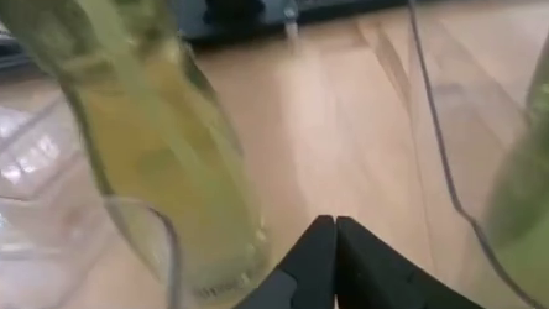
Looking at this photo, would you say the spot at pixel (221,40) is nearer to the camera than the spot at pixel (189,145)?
No
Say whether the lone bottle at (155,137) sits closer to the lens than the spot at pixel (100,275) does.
Yes
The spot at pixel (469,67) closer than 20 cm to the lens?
No
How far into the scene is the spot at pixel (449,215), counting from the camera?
24.0 cm
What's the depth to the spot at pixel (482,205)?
24.0 cm
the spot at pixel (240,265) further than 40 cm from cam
No
